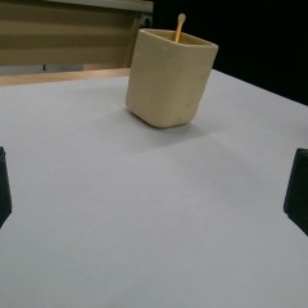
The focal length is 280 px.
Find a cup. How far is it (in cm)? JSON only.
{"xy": [171, 77], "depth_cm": 32.9}
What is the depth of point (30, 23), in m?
1.548
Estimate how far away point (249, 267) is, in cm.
20.7
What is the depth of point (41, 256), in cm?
18.7
